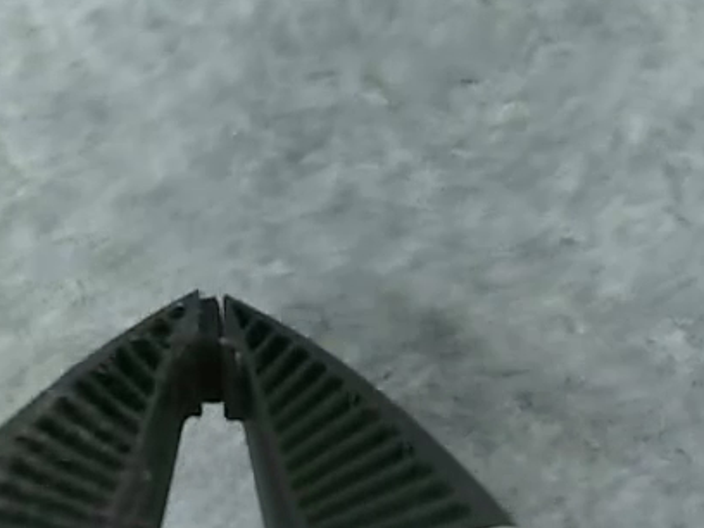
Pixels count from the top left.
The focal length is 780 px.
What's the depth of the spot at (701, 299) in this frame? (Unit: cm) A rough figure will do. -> approx. 16 centimeters
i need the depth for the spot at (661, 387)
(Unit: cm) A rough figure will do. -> approx. 16 centimeters
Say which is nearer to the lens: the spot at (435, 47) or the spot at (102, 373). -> the spot at (102, 373)
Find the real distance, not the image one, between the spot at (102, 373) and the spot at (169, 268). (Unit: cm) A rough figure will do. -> approx. 4 centimeters
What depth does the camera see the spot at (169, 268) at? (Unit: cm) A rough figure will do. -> approx. 14 centimeters
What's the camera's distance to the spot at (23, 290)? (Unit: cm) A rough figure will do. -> approx. 13 centimeters
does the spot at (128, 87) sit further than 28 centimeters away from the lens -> no
